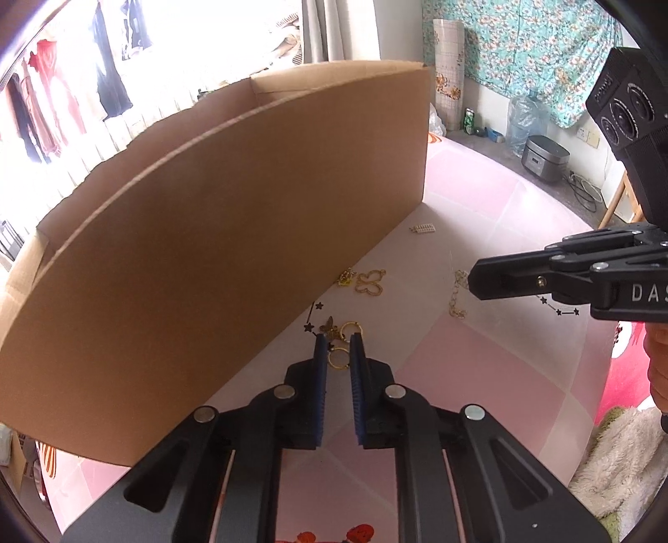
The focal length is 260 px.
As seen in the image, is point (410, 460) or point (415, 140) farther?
point (415, 140)

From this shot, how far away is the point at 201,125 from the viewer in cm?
19.5

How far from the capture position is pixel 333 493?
8.5cm

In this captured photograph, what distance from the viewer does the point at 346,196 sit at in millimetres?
117

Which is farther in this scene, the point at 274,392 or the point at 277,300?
the point at 277,300

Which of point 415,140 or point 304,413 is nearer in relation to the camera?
point 304,413

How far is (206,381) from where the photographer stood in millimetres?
109

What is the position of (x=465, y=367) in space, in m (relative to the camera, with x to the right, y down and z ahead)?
(0.066, 0.042, 0.112)

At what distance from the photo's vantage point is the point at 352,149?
0.100 metres

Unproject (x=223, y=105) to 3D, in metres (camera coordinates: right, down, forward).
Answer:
(-0.113, -0.181, 0.199)

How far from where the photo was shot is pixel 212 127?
0.205 metres

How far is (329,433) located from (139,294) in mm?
96

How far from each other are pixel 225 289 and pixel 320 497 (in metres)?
0.099

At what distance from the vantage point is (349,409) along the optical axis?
109 mm

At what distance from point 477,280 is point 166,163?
130mm

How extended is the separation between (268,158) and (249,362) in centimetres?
10.3

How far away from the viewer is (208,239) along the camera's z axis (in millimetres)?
74
